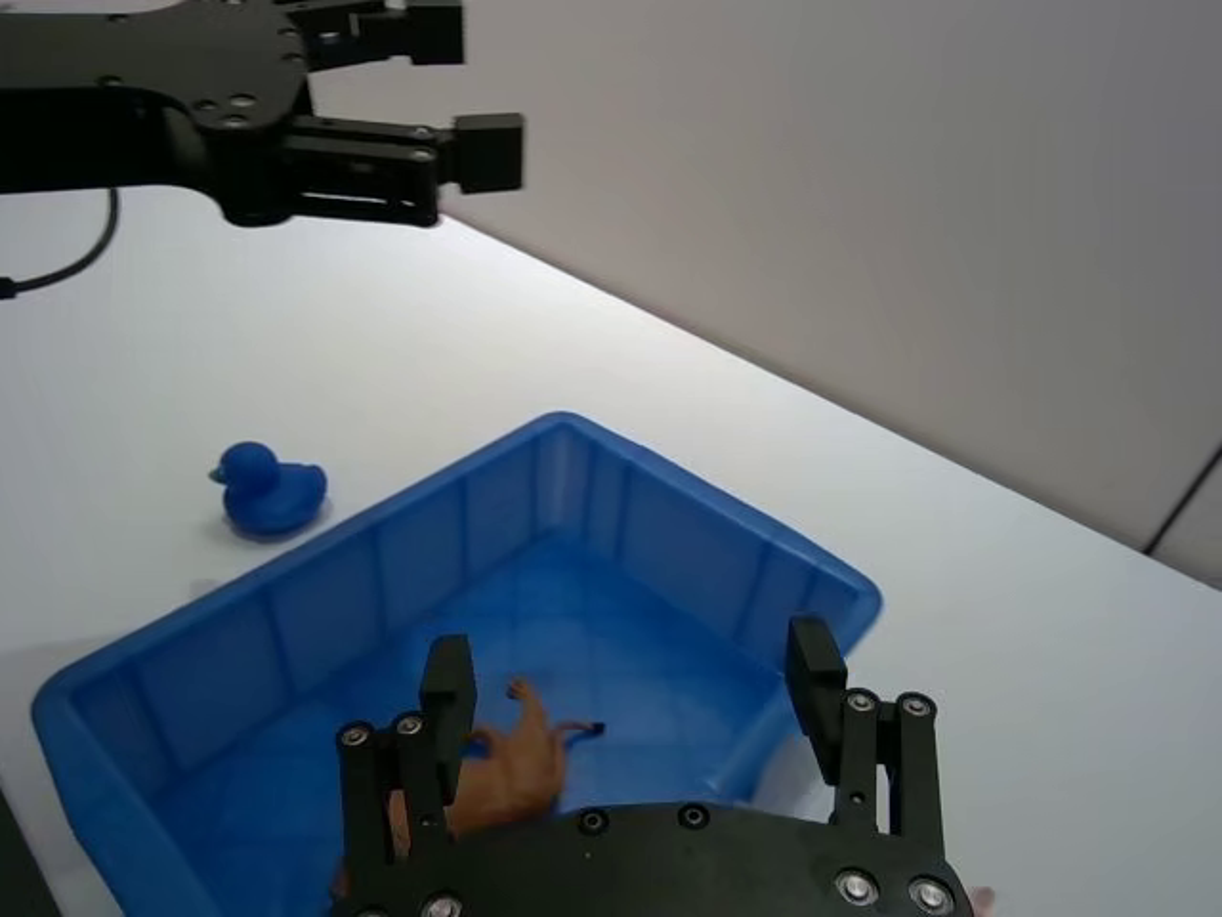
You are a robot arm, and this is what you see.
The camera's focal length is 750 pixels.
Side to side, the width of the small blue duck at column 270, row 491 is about 55 mm.
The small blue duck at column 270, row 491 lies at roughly 379 mm from the camera.
